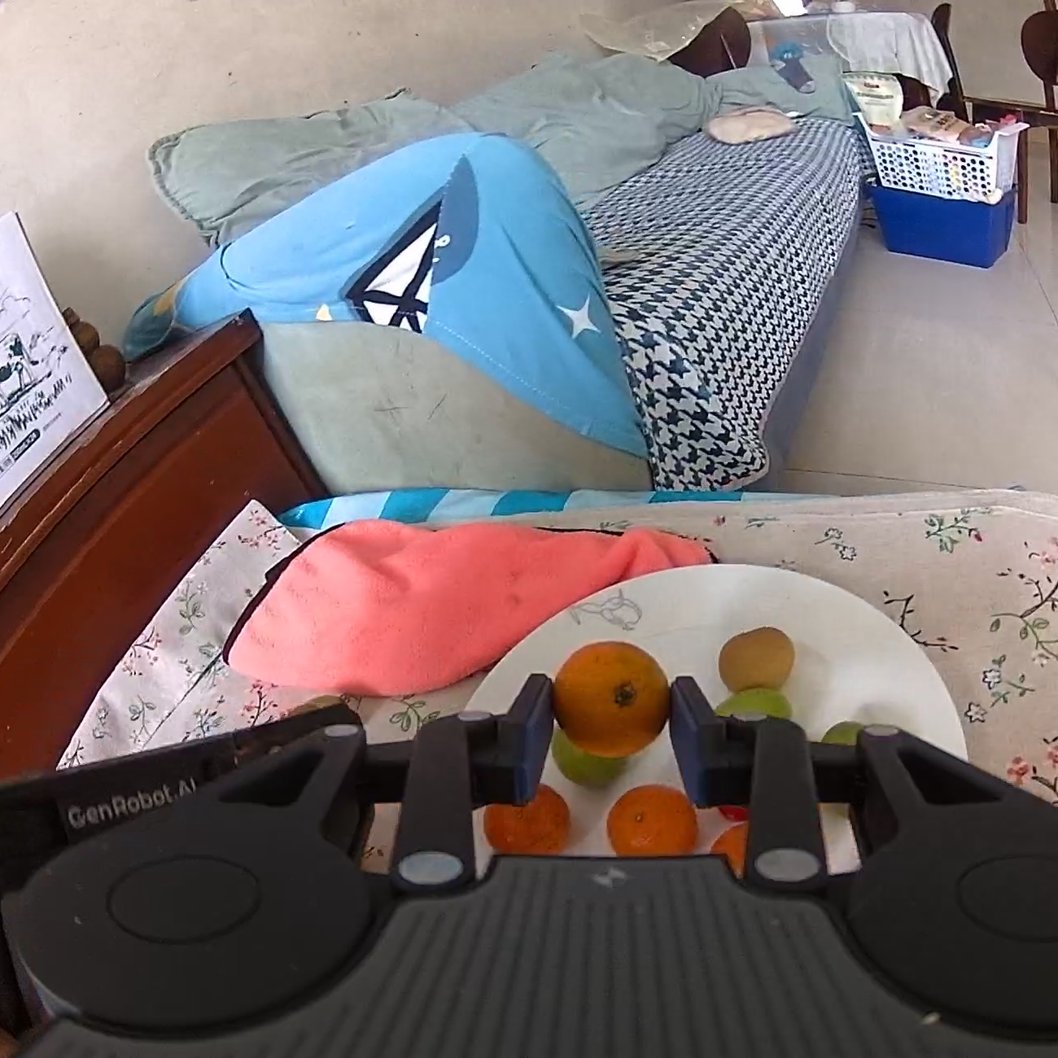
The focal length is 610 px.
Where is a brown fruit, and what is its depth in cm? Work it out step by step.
Position in the image: (754, 659)
Edges: (719, 661), (794, 657)
Size in pixels = √((794 − 719)² + (661 − 657)²) = 75 px
True size ≈ 3.0 cm
Depth = focal length × true size ÷ size in pixels = 610 × 3.0 ÷ 75 = 24.4 cm
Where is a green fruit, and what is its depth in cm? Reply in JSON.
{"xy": [586, 773], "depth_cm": 21.3}
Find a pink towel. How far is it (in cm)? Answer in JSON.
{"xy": [378, 608], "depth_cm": 31.2}
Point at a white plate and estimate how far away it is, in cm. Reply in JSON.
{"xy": [858, 666], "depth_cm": 22.7}
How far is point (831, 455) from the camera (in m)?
0.844
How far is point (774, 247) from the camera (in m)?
0.695
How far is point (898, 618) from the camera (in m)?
0.250
